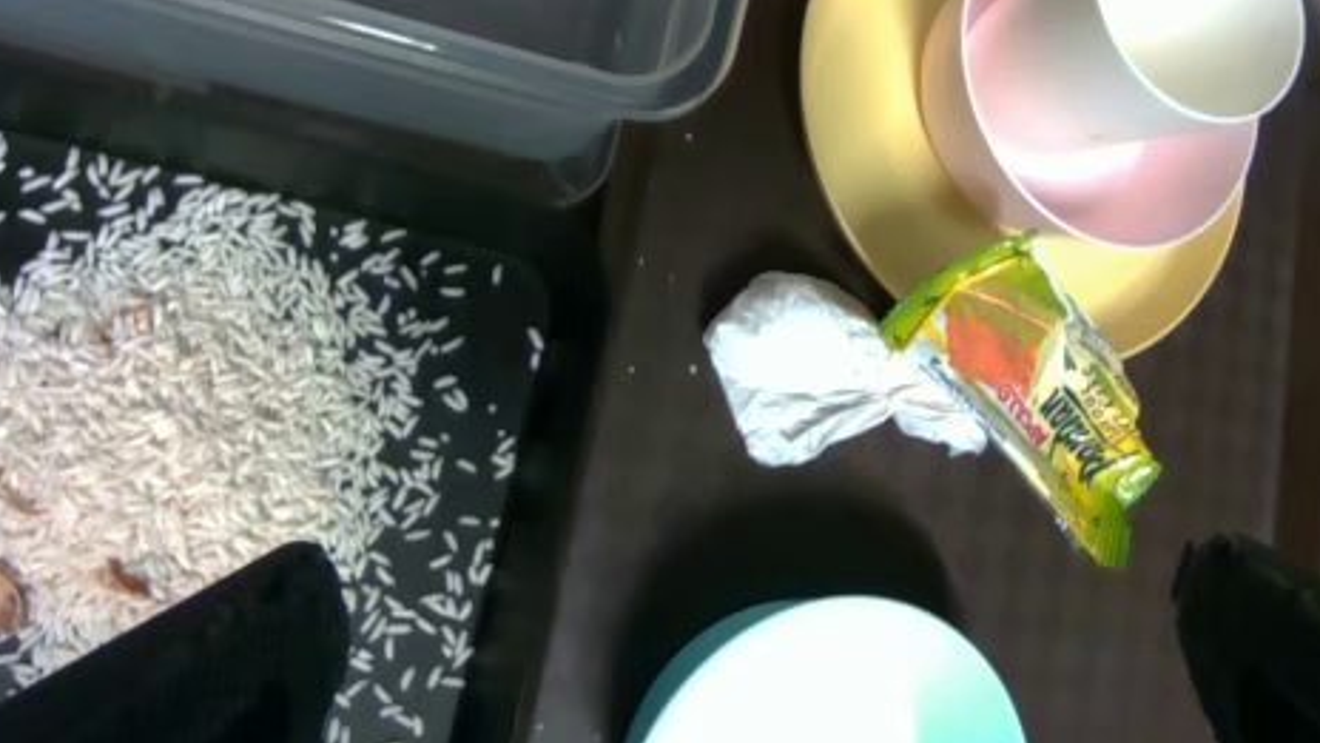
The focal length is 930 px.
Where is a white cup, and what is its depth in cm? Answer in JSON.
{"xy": [1136, 44], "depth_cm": 26.4}
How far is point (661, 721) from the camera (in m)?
0.233
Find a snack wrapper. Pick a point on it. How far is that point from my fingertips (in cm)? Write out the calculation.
Where the fingertips would meet: at (746, 588), depth: about 9.5 cm
Snack wrapper: at (991, 325), depth: about 27.7 cm
Forward = object depth - fingertip depth = 27.7 - 9.5 = 18.2 cm
Right of the fingertips: about 7.2 cm
Down from the fingertips: about -1.4 cm
Straight-line distance = sqrt(forward^2 + right^2 + down^2) = sqrt(18.2^2 + 7.2^2 + (-1.4)^2) = 19.6 cm
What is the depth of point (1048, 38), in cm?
26.2
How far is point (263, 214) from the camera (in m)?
0.247
